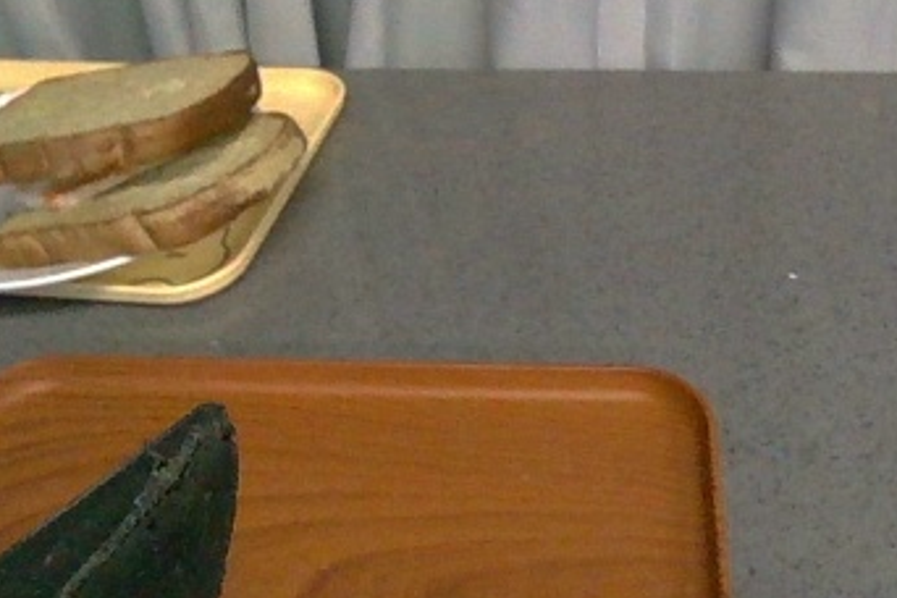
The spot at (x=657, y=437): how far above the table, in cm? 0.0
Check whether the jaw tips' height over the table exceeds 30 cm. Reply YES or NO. NO
